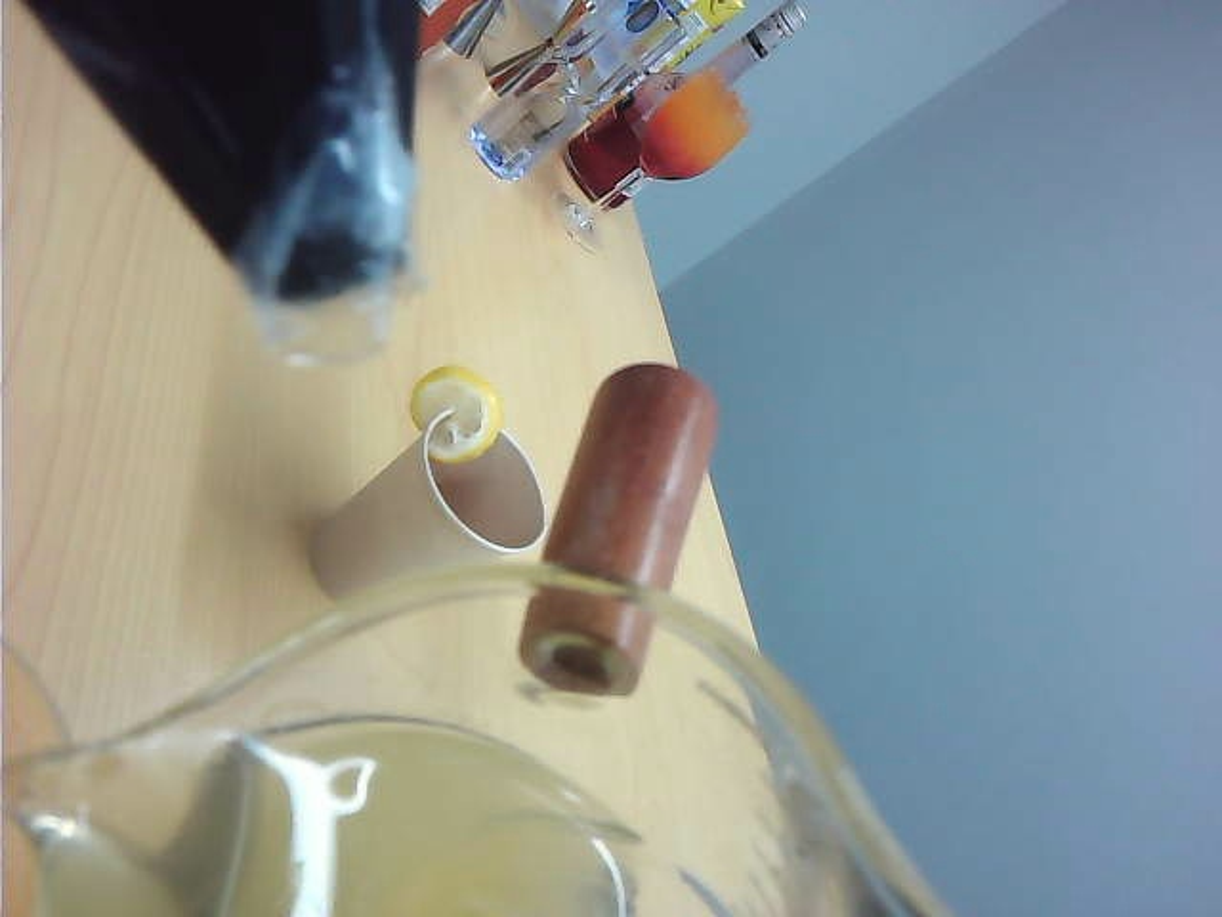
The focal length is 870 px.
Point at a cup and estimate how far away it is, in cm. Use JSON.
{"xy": [426, 514], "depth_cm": 36.0}
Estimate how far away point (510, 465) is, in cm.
42.0
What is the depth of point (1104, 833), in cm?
145.2
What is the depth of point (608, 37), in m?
0.769
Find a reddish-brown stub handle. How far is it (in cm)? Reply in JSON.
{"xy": [638, 469], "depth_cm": 10.7}
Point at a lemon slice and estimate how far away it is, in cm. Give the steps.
Pixel: (455, 392)
Opposite edges: (435, 368), (478, 454)
Span in pixels = sqrt((478 - 435)**2 + (454 - 368)**2) = 96 px
Physical span ~ 4.3 cm
Distance from the camera = focal length * physical span / span in pixels = 870 * 4.3 / 96 = 39.0 cm
